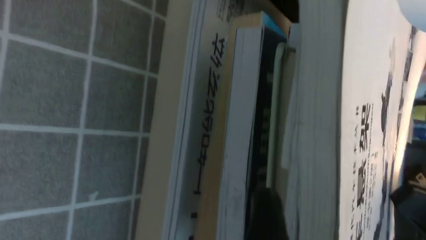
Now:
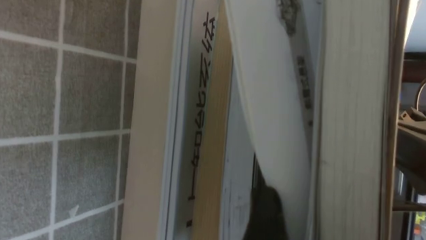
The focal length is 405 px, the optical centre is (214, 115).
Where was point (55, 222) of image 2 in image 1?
[76, 202]
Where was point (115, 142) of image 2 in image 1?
[135, 142]
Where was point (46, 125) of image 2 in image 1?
[73, 119]
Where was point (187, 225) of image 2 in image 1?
[192, 216]
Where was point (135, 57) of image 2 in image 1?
[156, 73]
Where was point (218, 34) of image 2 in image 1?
[227, 53]
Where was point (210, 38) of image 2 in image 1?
[220, 56]
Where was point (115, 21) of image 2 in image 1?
[139, 41]
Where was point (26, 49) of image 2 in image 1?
[61, 57]
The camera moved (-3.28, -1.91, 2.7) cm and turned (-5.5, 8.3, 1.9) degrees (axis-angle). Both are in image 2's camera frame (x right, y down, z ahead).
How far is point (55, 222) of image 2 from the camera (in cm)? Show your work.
Same point in image 1: (76, 202)
Lens distortion: small
Without the rotation = (76, 202) rotated by (5.5, -8.3, -1.9) degrees = (12, 172)
Parallax in y = 172 - 222 = -50 px
Pixels from centre = 172 - 115 = 57 px
Depth = (focal length · move down - pixels from centre · move ahead) / parallax = (405 · (-1.91) - 57 · 2.7) / (-50) = (-773.55 - 153.9) / (-50) = -927.45 / (-50) = 18.5 cm
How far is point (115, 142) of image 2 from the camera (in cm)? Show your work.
Same point in image 1: (135, 142)
Lens distortion: small
Without the rotation = (135, 142) rotated by (5.5, -8.3, -1.9) degrees = (72, 107)
Parallax in x = 72 - 115 = -43 px
Pixels from centre = 72 - 214 = -142 px
Depth = (focal length · move right - pixels from centre · move ahead) / parallax = (405 · (-3.28) - (-142) · 2.7) / (-43) = (-1328.4 - (-383.4)) / (-43) = -945 / (-43) = 22.0 cm
